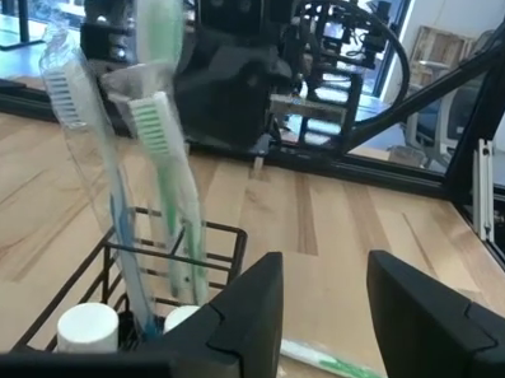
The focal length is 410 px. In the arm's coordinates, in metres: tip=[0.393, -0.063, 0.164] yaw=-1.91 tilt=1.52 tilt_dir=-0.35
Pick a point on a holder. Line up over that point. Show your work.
Holder: pixel (138, 267)
Going straight down, the gripper lands: below the picture
Offset right in the picture ≈ -0.080 m
Offset up in the picture ≈ 0.099 m
Picture right, in the arm's axes = (cos(yaw), sin(yaw)) = (cos(-1.91), sin(-1.91)) = (-0.333, -0.943)
Picture up, in the arm's axes = (-sin(yaw), cos(yaw)) = (0.943, -0.333)
Move = offset right × picture right + offset up × picture up = -0.080 × (-0.333, -0.943) + 0.099 × (0.943, -0.333) = (0.120, 0.042) m
Goal = tip + move = (0.393, -0.063) + (0.120, 0.042) = (0.513, -0.021) m
Distance to move = √(0.120² + 0.042²) = 0.127 m
Lined up before moving (within 0.02 m)? 0.127 ≥ 0.02, so no
